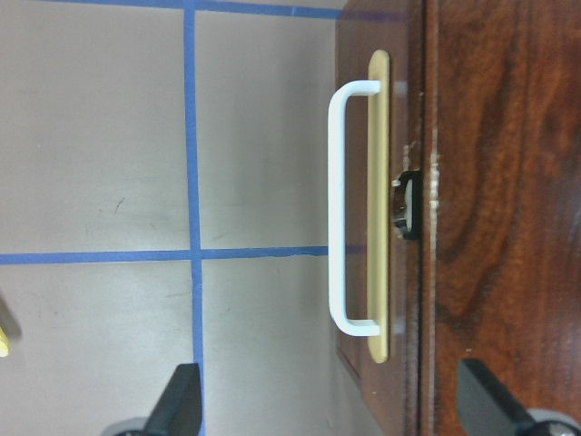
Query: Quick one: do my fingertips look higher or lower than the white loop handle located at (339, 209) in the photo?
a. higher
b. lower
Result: b. lower
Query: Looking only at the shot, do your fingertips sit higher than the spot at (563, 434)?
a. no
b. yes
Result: b. yes
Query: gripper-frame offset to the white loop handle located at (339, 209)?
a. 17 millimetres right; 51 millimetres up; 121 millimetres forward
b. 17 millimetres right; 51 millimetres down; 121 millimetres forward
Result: a. 17 millimetres right; 51 millimetres up; 121 millimetres forward
